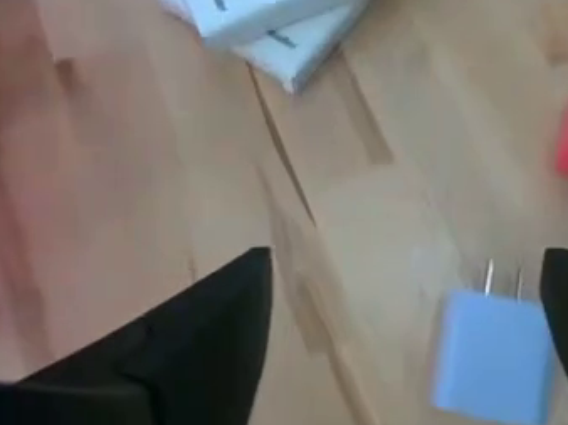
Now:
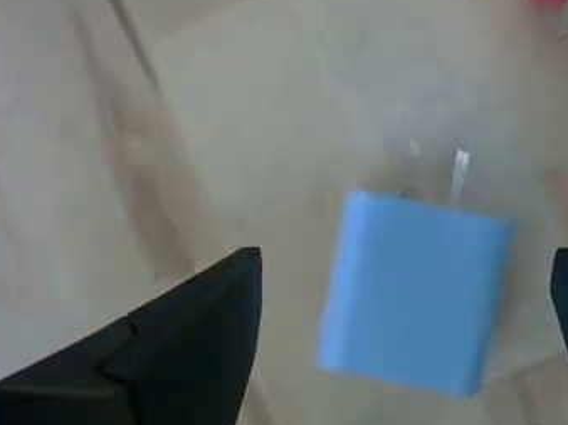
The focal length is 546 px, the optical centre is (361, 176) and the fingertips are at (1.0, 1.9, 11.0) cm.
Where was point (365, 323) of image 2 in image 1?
[466, 375]
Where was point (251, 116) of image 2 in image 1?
[377, 243]
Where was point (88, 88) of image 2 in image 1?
[268, 224]
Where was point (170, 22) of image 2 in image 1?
[324, 182]
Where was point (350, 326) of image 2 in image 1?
[455, 378]
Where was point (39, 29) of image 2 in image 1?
[237, 186]
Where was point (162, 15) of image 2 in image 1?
[319, 178]
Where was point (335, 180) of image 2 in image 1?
[434, 286]
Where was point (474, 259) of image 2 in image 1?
[537, 334]
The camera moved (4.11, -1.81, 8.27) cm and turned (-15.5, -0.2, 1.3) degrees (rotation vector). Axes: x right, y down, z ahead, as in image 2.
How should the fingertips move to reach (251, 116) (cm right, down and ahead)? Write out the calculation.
Same point in image 1: (377, 243)
Lens distortion: small
Corrected for the turn = (377, 243) rotated by (15.5, 0.2, -1.3) degrees = (379, 94)
Parallax in x = 379 − 251 = 128 px
Pixels from centre = 379 − 361 = 18 px
Depth = (focal length × move right − pixels from centre × move ahead) ÷ parallax = (546 × 4.11 − 18 × 8.27) ÷ 128 = (2244.06 − 148.86) ÷ 128 = 2095.2 ÷ 128 = 16.4 cm
Right of the camera = (x − centre x) × depth ÷ focal length = (251 − 361) × 16.4 ÷ 546 = -3.3 cm
Down from the camera = (y − centre y) × depth ÷ focal length = (116 − 176) × 16.4 ÷ 546 = -1.8 cm
Offset = (right, down, depth) − fingertips = (-3.3, -1.8, 16.4) − (1.0, 1.9, 11.0) = (-4.3, -3.7, 5.4) cm
Would closing now pinch that exact spot? no
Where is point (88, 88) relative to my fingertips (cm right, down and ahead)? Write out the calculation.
Same point in image 1: (268, 224)
Lens distortion: small
Corrected for the turn = (268, 224) rotated by (15.5, 0.2, -1.3) degrees = (268, 77)
Parallax in x = 268 − 88 = 180 px
Pixels from centre = 268 − 361 = -93 px
Depth = (focal length × move right − pixels from centre × move ahead) ÷ parallax = (546 × 4.11 − (-93) × 8.27) ÷ 180 = (2244.06 − (-769.11)) ÷ 180 = 3013.17 ÷ 180 = 16.7 cm
Right of the camera = (x − centre x) × depth ÷ focal length = (88 − 361) × 16.7 ÷ 546 = -8.3 cm
Down from the camera = (y − centre y) × depth ÷ focal length = (88 − 176) × 16.7 ÷ 546 = -2.7 cm
Offset = (right, down, depth) − fingertips = (-8.3, -2.7, 16.7) − (1.0, 1.9, 11.0) = (-9.3, -4.6, 5.7) cm
Would closing now pinch that exact spot? no
